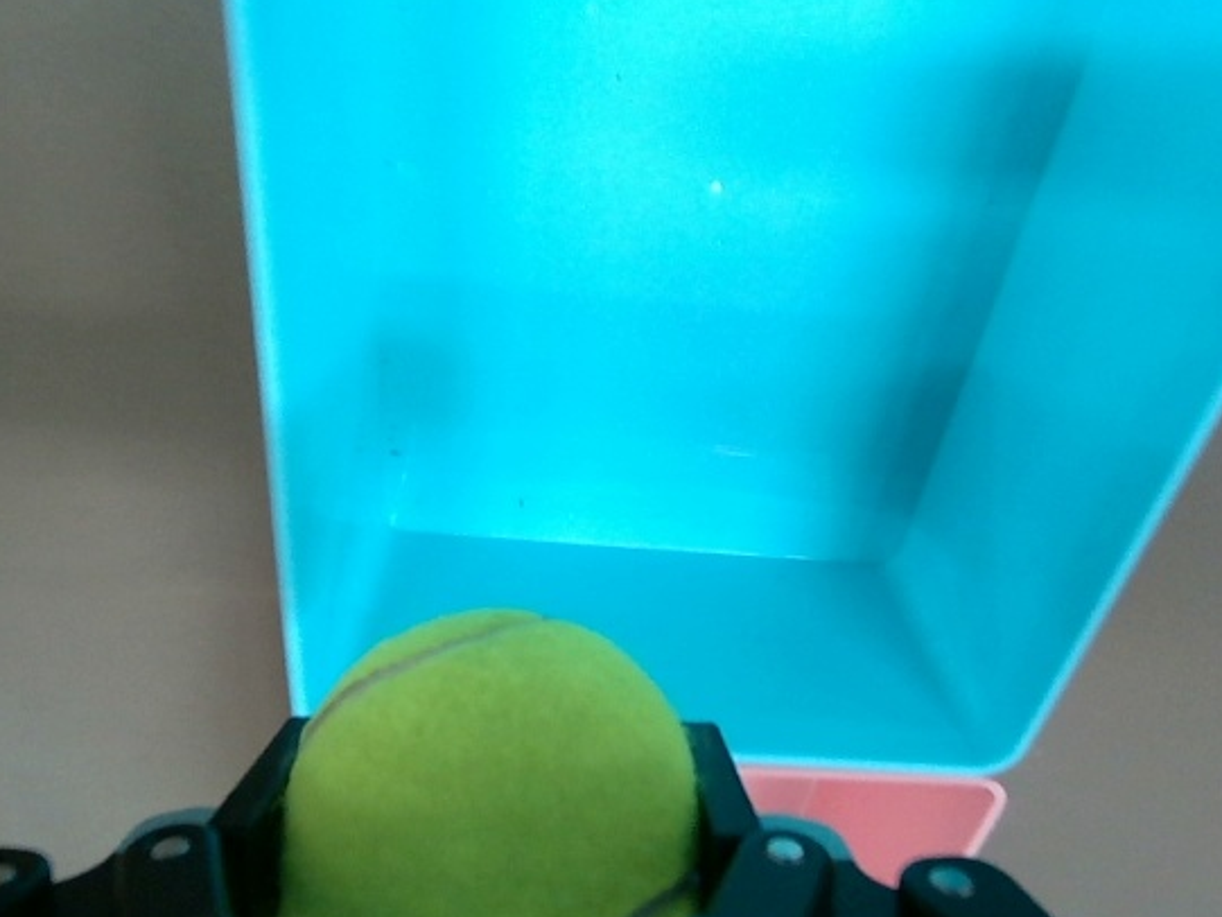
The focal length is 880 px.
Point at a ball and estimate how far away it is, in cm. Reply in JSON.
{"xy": [493, 793], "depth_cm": 11.4}
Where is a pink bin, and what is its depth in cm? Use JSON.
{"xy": [893, 821], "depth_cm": 36.6}
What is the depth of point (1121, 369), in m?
0.247
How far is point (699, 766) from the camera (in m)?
0.137
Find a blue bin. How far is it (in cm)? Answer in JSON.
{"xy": [769, 285], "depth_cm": 30.7}
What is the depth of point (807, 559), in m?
0.372
